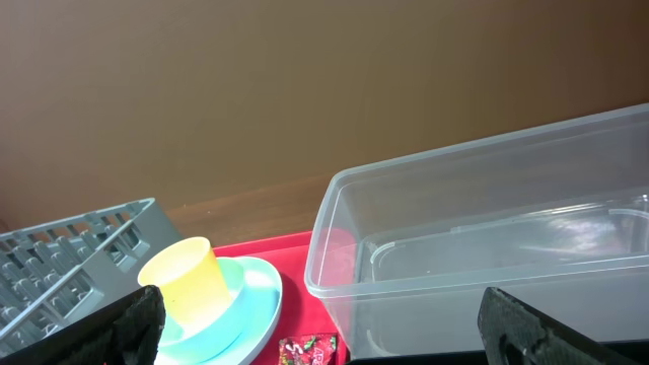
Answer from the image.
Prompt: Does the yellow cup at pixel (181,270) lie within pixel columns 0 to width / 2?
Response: yes

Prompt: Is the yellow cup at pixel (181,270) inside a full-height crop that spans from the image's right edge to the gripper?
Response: no

